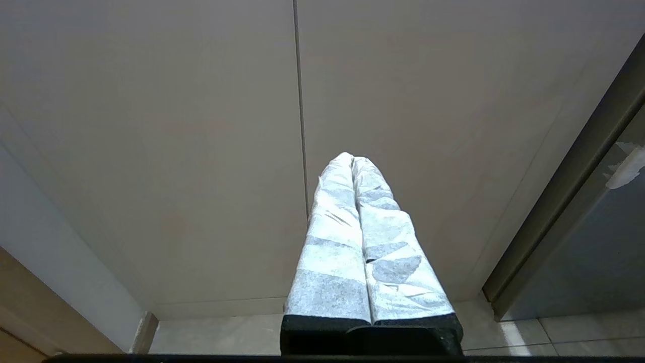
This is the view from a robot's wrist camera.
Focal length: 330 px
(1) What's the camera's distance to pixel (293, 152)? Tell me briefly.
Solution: Estimated at 71.4 cm.
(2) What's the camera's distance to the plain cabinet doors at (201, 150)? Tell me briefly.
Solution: Estimated at 69.8 cm.
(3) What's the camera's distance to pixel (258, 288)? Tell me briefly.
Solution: Estimated at 107.6 cm.
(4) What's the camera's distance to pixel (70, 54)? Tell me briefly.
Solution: Estimated at 55.1 cm.
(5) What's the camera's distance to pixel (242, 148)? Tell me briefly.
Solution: Estimated at 69.9 cm.
